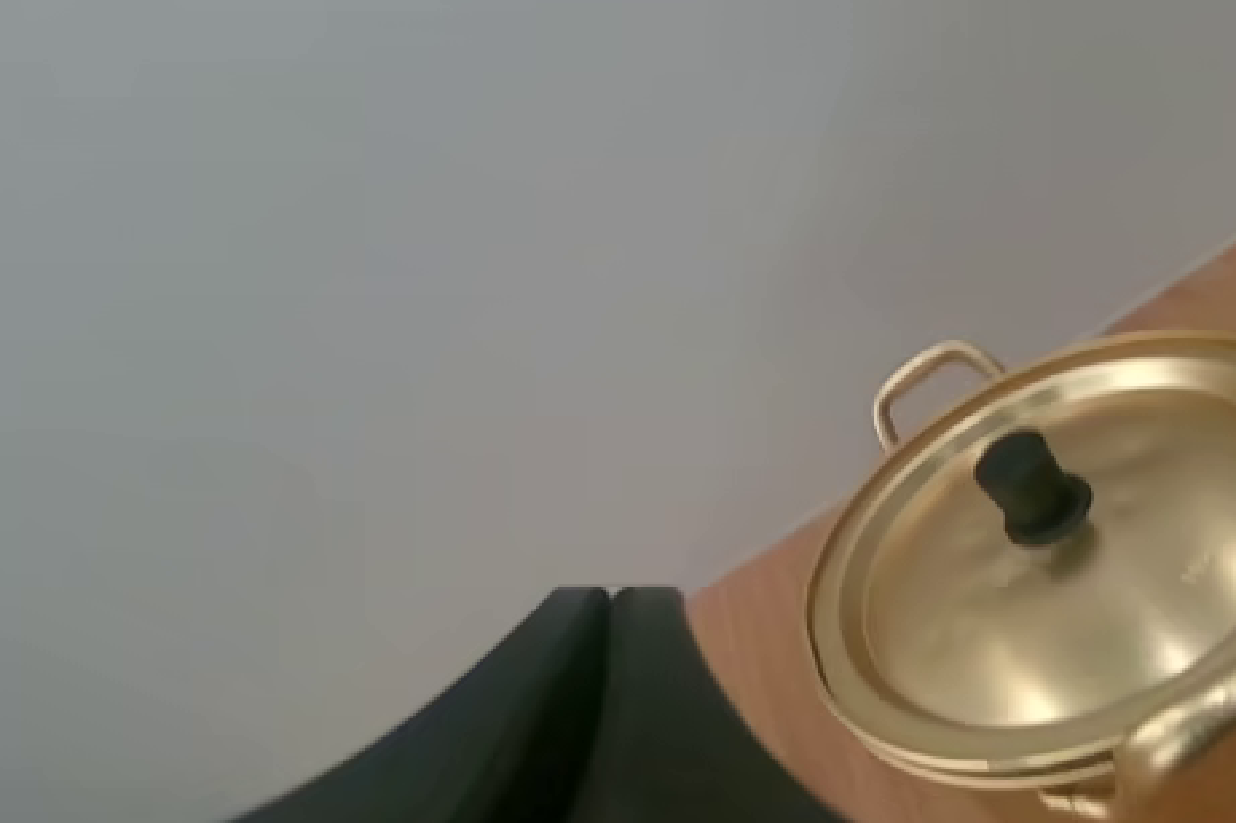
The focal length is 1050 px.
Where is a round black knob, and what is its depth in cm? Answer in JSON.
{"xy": [1044, 499], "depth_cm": 29.4}
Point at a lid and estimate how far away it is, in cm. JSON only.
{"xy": [1146, 505], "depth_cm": 28.6}
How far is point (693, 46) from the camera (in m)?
0.429
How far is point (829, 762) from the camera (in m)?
0.390
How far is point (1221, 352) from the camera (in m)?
0.321
